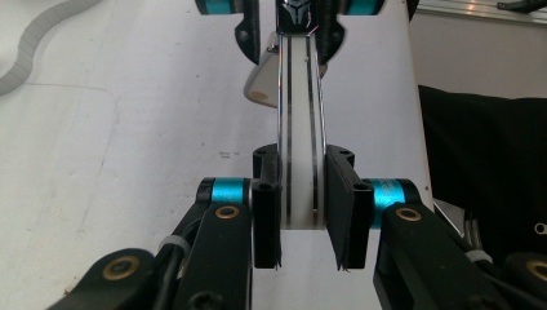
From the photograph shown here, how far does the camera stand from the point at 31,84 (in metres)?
0.257

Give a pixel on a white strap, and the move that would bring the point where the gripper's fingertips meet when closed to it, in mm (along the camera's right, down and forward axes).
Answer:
(299, 129), offset (-1, -16, -20)

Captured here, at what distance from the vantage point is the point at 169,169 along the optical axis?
8.92 inches

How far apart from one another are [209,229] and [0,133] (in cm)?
28.4

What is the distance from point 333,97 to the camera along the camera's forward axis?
250mm

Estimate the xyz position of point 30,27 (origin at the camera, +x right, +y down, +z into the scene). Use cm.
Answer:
(-23.3, -12.2, 26.6)

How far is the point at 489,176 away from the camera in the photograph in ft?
1.097

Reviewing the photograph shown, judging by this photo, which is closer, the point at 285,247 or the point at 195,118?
the point at 285,247

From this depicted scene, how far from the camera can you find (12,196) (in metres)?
0.219

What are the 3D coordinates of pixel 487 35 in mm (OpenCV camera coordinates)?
(721, -404, 938)

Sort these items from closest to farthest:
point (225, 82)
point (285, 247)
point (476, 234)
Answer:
point (285, 247) < point (225, 82) < point (476, 234)

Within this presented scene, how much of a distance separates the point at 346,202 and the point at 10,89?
0.323 m

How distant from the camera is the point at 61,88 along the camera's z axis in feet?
0.836

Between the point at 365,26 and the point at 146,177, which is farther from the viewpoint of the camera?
the point at 365,26

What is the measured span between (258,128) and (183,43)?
0.392 ft

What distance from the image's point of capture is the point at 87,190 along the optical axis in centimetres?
22.0

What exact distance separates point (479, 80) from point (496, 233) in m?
0.744

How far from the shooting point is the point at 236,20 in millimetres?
284
